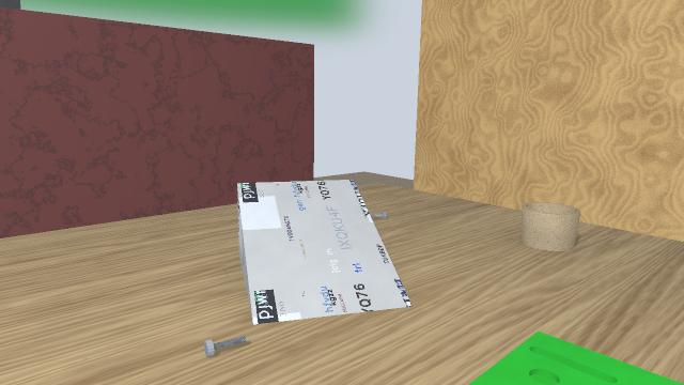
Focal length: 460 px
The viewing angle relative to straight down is 79 deg.
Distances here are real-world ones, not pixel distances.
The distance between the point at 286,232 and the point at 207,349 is 0.142 m.
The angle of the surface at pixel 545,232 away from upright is 3 deg.
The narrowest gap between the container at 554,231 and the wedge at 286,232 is 0.183 m.
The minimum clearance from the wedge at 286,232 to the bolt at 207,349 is 0.027 m.
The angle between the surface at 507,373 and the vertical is 90 deg.
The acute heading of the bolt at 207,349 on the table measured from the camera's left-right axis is 31 deg.
